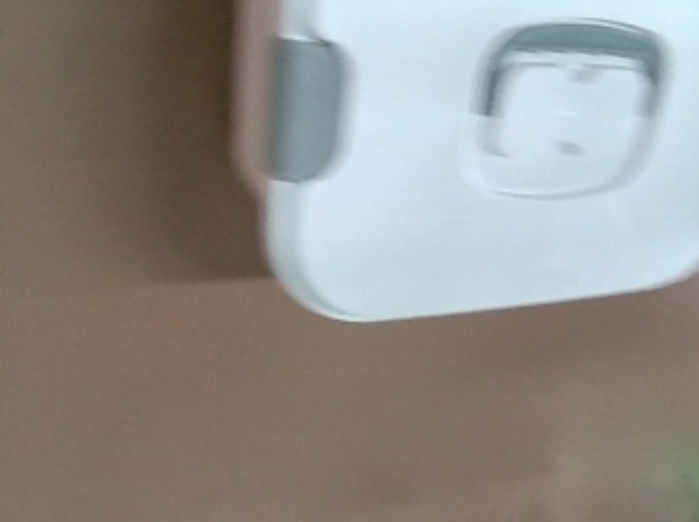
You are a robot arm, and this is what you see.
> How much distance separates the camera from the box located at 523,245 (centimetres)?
50cm
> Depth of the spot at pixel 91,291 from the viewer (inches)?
22in
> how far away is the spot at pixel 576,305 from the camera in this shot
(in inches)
30in
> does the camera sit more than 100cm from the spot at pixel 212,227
no
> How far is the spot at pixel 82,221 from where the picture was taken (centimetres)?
54cm
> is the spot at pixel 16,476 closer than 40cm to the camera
no
